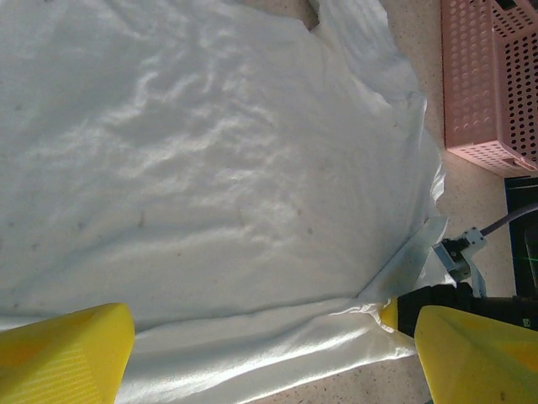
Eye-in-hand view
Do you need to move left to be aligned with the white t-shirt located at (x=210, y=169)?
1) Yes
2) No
1)
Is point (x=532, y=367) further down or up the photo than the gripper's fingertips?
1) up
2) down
2)
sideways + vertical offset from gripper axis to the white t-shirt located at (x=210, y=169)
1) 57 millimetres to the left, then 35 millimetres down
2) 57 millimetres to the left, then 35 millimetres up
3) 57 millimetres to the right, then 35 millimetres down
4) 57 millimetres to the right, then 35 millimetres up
1)
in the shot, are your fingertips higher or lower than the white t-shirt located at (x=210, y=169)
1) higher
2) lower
2)
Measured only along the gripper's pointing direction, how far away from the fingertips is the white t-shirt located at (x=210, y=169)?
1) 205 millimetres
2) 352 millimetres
1)
